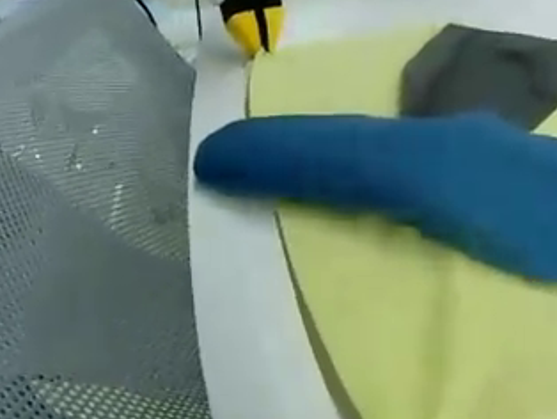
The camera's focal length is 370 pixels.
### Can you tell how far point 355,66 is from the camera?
11.6 in.

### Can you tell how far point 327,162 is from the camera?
7.2 in.

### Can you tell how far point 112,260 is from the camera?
6.9 in.

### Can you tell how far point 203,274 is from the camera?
6.9 in.

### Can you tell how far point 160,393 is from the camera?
5.6 in.

